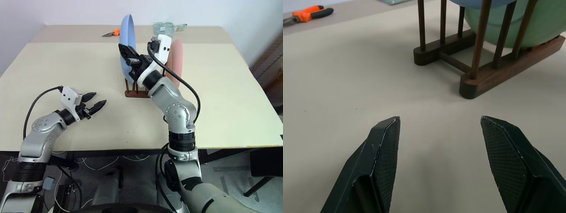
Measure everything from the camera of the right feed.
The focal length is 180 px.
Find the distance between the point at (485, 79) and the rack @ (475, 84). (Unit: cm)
1.6 centimeters

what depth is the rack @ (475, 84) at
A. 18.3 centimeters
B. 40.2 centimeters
A

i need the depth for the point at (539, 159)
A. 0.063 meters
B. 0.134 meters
A

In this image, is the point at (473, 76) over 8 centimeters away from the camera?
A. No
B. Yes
B

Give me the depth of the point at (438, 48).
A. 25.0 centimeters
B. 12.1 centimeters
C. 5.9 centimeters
A

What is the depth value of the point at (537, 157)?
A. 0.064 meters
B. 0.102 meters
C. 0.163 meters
A

